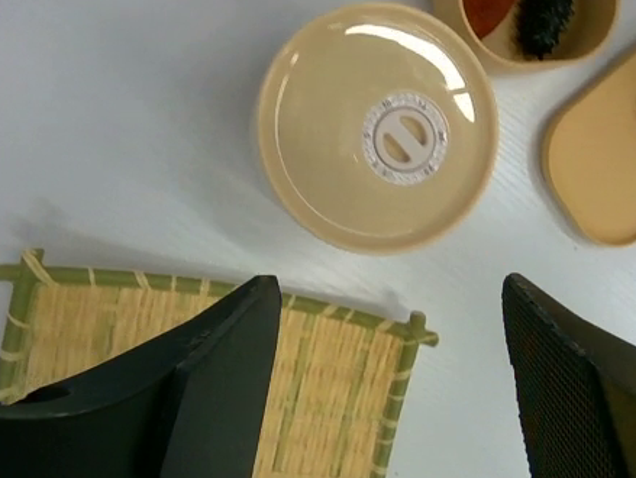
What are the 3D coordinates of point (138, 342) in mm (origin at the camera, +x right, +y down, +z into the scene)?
(-92, 53, 308)

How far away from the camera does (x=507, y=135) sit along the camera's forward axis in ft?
1.114

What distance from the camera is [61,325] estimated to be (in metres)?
0.294

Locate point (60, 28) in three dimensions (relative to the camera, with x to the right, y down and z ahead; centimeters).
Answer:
(-12.8, -10.5, 29.2)

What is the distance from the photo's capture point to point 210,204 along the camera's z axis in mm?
314

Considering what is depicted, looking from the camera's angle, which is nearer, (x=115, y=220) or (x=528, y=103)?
(x=115, y=220)

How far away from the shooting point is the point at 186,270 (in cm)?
31.6

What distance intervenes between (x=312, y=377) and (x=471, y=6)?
23.0 centimetres

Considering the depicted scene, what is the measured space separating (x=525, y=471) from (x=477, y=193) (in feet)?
0.700

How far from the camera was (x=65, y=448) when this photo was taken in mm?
59

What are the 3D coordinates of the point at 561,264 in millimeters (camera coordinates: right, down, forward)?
(159, 17, 356)

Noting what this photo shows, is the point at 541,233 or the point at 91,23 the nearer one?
the point at 91,23

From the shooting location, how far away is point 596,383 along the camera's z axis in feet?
0.255

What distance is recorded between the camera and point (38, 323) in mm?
290

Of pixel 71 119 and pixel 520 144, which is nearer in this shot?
pixel 71 119

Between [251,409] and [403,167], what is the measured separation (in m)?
0.160

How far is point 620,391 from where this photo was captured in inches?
2.82

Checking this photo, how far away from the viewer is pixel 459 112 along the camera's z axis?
0.262 m

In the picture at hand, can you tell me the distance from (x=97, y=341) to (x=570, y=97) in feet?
1.018

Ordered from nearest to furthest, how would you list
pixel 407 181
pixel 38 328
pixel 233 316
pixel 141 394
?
pixel 141 394 < pixel 233 316 < pixel 407 181 < pixel 38 328

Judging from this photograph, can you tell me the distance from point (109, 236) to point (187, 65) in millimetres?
98

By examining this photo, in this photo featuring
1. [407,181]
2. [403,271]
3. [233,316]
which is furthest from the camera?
[403,271]

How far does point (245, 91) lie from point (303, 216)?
3.87 inches
